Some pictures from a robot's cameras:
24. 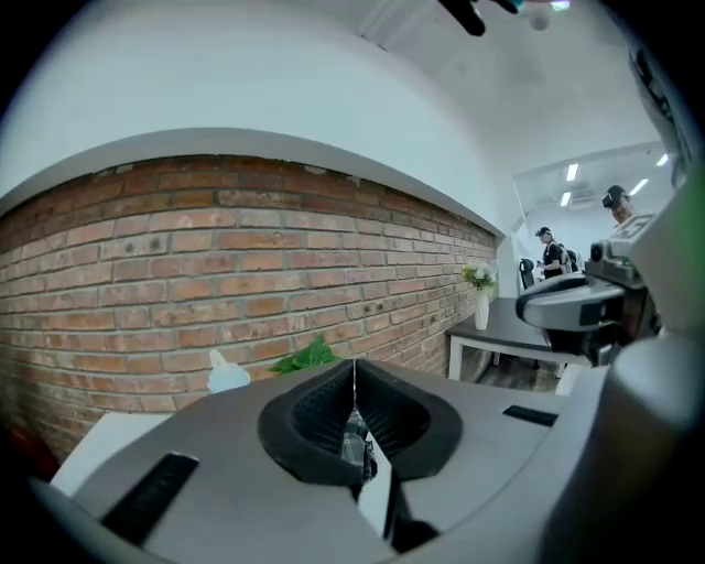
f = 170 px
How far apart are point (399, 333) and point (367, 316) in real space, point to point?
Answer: Around 187 millimetres
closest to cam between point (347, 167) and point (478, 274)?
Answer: Point (347, 167)
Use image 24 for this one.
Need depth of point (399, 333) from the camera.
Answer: Around 668 millimetres
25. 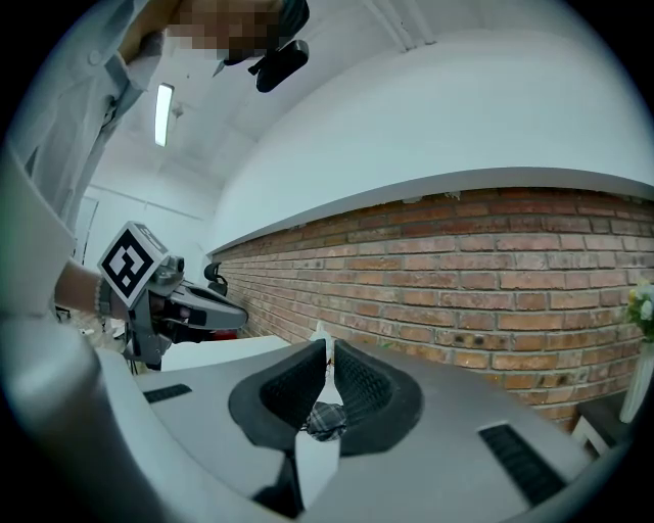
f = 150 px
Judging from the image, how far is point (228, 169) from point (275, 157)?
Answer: Around 2670 millimetres
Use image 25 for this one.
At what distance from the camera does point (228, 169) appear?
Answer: Around 2862 millimetres
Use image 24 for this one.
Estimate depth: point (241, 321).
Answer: Around 388 millimetres
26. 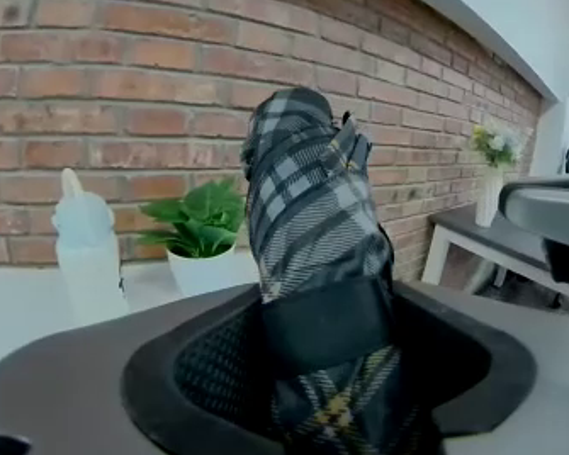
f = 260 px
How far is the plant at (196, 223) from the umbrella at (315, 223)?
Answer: Around 317 millimetres
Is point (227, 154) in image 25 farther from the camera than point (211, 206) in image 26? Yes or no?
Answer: Yes
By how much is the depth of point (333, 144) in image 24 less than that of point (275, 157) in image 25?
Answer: 851 millimetres
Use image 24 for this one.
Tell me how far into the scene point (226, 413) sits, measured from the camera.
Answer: Around 43 millimetres
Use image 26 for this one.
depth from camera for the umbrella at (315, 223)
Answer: Around 105 millimetres
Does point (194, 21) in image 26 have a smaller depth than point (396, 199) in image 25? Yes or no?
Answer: Yes
